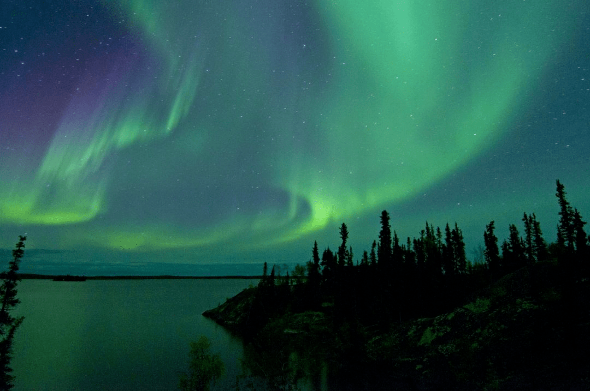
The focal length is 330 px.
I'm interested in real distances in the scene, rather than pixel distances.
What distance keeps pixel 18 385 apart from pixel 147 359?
22.2m

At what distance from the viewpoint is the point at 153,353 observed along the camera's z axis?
77625 millimetres

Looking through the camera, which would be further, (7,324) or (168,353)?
(168,353)

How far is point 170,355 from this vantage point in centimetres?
7550

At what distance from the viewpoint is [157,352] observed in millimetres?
77938

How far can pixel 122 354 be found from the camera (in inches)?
3024

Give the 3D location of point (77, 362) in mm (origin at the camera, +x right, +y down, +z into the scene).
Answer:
(-46029, 35460, 69812)

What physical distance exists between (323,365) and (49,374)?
51.4m

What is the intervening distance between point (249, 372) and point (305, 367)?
10.5 metres

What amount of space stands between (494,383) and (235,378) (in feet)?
134

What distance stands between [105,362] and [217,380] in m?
31.4

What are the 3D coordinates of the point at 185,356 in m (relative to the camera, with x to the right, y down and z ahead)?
(-24.94, 36.70, 75.19)

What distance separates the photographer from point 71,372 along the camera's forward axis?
208ft

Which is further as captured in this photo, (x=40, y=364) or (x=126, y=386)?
(x=40, y=364)

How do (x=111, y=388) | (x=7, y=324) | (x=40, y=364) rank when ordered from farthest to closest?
(x=40, y=364) > (x=111, y=388) > (x=7, y=324)

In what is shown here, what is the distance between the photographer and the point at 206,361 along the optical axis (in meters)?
39.2

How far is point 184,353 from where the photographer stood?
78.1 meters

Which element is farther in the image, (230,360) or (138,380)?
(230,360)

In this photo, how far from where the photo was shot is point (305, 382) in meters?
54.7

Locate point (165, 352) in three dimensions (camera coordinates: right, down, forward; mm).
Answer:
(-30797, 37216, 78375)

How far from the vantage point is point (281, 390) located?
32.7 meters

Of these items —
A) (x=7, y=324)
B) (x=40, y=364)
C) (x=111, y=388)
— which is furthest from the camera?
(x=40, y=364)

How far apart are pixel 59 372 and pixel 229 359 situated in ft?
105
